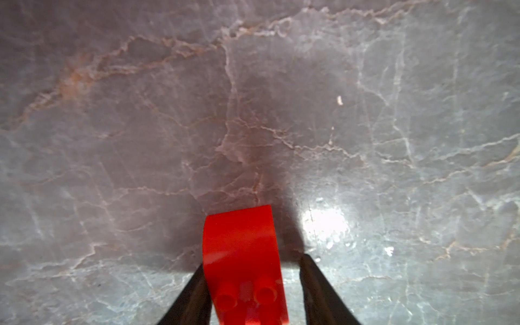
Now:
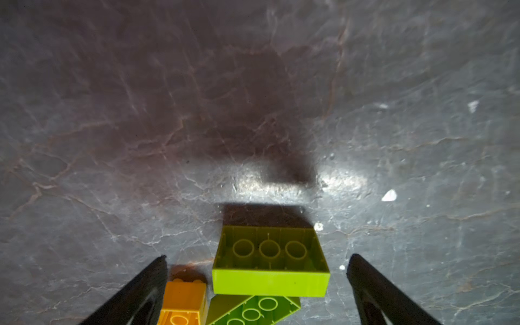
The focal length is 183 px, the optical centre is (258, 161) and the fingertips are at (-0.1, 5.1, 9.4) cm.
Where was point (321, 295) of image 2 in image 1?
out of view
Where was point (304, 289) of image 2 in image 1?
out of view
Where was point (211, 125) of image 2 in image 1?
[125, 253]
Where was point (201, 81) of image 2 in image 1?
[115, 214]
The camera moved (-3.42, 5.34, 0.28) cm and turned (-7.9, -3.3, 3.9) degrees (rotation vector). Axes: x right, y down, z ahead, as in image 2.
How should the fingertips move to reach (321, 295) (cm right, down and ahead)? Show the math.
In image 1: out of view, so can't triangulate
Depth ≈ 10.4 cm
Right of the camera ≈ 3.6 cm
Down from the camera ≈ 7.2 cm
From the fingertips = (right, down, depth) − fingertips = (3.6, 7.2, 10.4) − (-0.1, 5.1, 9.4) = (3.7, 2.1, 1.0) cm
If I closed now, would that point be between the fingertips? no
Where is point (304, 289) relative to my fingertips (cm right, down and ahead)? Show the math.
In image 1: out of view, so can't triangulate
Depth ≈ 10.2 cm
Right of the camera ≈ 2.6 cm
Down from the camera ≈ 6.7 cm
From the fingertips = (right, down, depth) − fingertips = (2.6, 6.7, 10.2) − (-0.1, 5.1, 9.4) = (2.7, 1.6, 0.8) cm
If I closed now, would that point be between the fingertips? maybe
